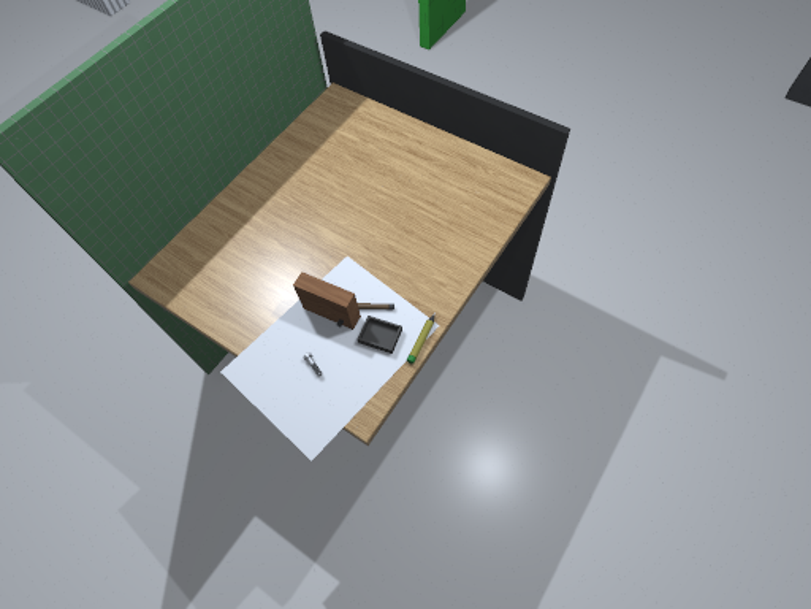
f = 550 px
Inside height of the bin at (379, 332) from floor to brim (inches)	0.6
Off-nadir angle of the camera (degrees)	29
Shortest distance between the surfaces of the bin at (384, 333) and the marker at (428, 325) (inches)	1.4
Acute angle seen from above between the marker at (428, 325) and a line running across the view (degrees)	64
